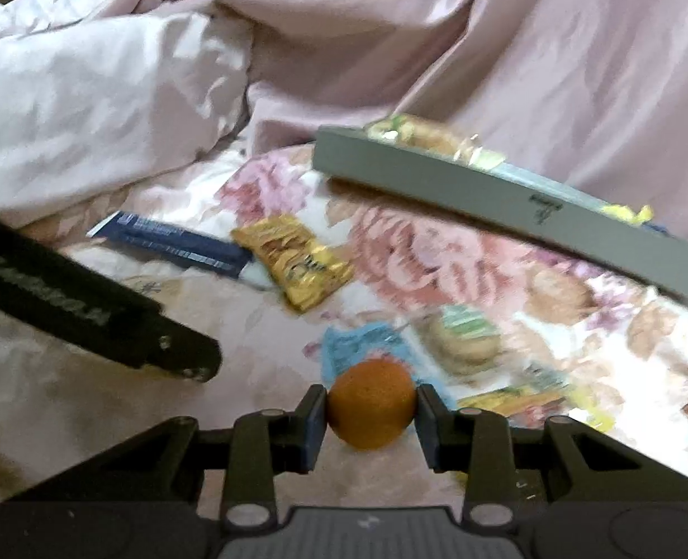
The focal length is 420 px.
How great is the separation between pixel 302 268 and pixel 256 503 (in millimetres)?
238

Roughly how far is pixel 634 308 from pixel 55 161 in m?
0.437

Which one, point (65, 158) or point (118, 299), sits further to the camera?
point (65, 158)

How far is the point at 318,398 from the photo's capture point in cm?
11.9

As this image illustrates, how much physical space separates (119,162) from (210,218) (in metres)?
0.094

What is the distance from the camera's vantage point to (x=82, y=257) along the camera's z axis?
26.7 cm

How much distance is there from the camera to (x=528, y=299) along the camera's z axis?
0.275 metres

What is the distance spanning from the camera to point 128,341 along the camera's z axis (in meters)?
0.098

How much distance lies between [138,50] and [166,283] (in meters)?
0.209

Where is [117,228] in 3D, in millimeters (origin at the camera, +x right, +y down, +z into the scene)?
(-177, -40, 287)

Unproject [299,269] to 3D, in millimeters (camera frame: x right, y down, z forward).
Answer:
(-31, -7, 289)

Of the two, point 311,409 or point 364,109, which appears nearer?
point 311,409

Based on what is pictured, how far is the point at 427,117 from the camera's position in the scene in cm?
52.8

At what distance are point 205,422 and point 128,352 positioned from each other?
0.089 m

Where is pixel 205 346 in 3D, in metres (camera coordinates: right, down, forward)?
(-0.047, 0.022, 0.134)

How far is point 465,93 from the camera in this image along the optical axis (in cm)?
52.3

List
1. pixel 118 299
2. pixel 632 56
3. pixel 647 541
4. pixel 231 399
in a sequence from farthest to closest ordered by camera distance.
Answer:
pixel 632 56, pixel 231 399, pixel 118 299, pixel 647 541

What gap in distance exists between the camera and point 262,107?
17.29 inches

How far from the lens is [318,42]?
1.353 ft

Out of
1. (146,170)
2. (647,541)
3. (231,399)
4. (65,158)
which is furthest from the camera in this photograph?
(146,170)

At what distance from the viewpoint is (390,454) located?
0.179m

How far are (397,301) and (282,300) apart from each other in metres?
0.080

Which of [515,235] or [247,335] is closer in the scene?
[247,335]
